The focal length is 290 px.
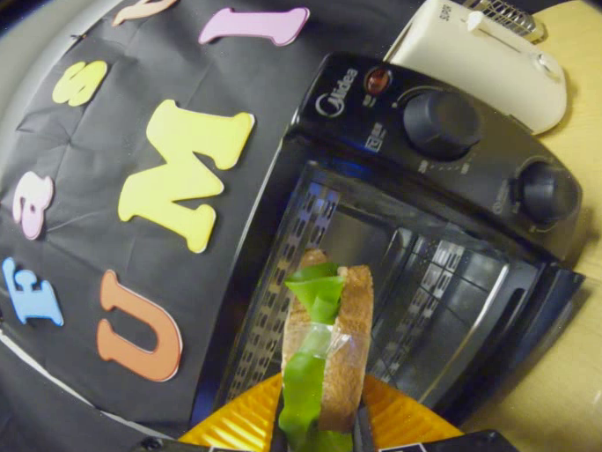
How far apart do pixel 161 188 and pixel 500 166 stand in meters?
0.64

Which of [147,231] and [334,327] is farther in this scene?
[147,231]

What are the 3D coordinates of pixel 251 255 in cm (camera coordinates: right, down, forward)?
(-2.3, 1.6, 13.0)

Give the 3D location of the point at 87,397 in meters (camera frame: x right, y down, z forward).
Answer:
(-0.794, 0.660, 0.608)

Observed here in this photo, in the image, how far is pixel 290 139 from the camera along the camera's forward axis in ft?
0.37

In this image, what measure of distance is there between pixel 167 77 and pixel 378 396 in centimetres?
79.6

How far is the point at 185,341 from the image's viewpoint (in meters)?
0.60

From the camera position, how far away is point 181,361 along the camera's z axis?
59.9 cm

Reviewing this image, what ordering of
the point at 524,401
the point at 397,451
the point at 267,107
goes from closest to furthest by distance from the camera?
the point at 397,451
the point at 524,401
the point at 267,107

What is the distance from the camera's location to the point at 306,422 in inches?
3.44

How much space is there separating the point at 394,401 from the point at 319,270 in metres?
0.07

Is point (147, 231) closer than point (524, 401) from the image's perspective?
No

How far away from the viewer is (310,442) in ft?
0.28

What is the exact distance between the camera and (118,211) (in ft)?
1.99

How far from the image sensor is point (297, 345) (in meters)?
0.10

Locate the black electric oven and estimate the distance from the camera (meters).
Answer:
[446,140], 0.098 meters

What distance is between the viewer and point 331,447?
0.271 feet

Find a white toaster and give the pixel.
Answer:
[480, 53]

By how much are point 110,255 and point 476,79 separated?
0.80m
